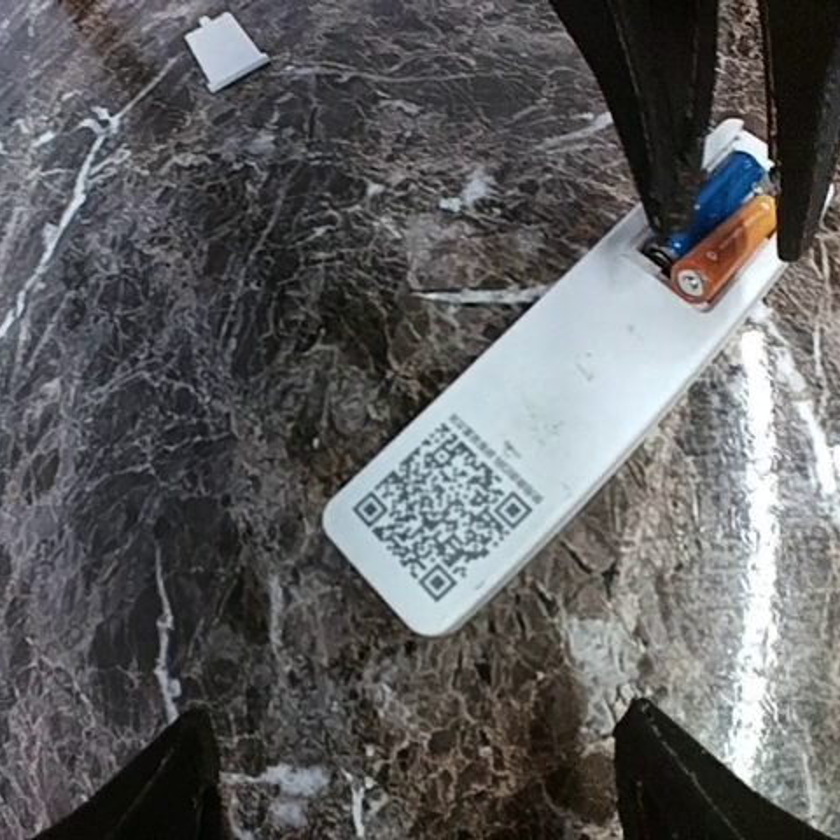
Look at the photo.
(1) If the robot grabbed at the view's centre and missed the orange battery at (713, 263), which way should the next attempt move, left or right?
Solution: right
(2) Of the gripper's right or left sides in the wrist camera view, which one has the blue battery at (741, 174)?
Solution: right
